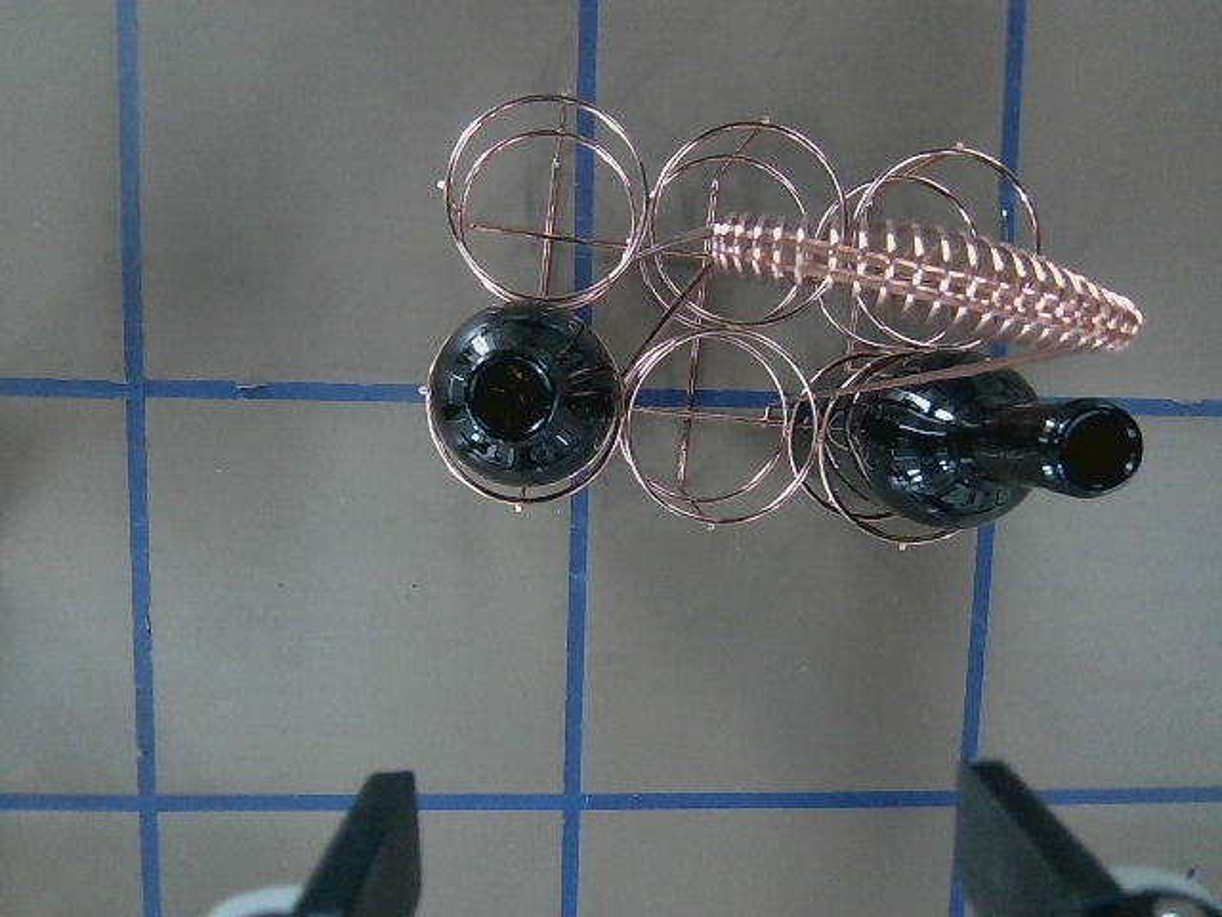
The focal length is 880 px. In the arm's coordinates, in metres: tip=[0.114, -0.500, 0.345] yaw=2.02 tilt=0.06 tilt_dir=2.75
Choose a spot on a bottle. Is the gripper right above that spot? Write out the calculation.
Bottle: at (948, 449)
Going straight down, the gripper lands at: (612, 527)
Gap right in the picture ≈ 0.118 m
Gap up in the picture ≈ 0.052 m
Picture right, in the arm's axes = (cos(yaw), sin(yaw)) = (cos(2.02), sin(2.02)) = (-0.434, 0.901)
Picture up, in the arm's axes = (-sin(yaw), cos(yaw)) = (-0.901, -0.434)
Move = gap right * picture right + gap up * picture up = 0.118 * (-0.434, 0.901) + 0.052 * (-0.901, -0.434) = (-0.098, 0.084) m
Goal = tip + move = (0.114, -0.500) + (-0.098, 0.084) = (0.016, -0.416) m
Length of the move = sqrt((-0.098)^2 + 0.084^2) = 0.129 m
Lined up (within 0.02 m)? 0.129 >= 0.02, so no
